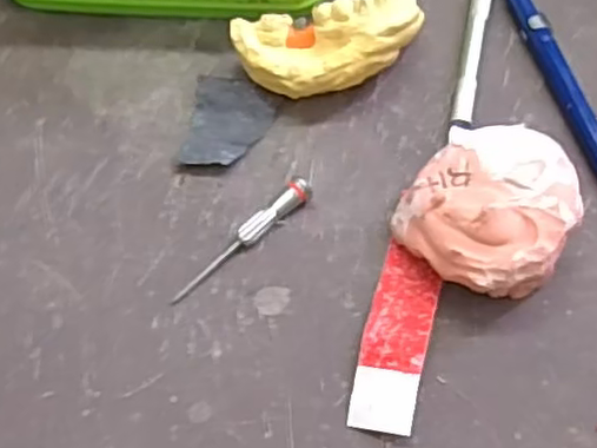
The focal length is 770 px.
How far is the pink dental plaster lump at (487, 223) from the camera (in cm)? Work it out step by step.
Edges: (554, 139), (442, 280)
True size parallel to the image plane ≈ 5.9 cm
Apparent size = √((554 − 442)² + (280 − 139)²) = 180 px
Distance from the camera = focal length × true size / apparent size = 770 × 5.9 / 180 = 25.2 cm
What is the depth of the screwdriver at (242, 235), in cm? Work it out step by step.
Edges: (172, 305), (308, 183)
True size parallel to the image plane ≈ 6.1 cm
Apparent size = √((308 − 172)² + (305 − 183)²) = 183 px
Distance from the camera = focal length × true size / apparent size = 770 × 6.1 / 183 = 25.7 cm
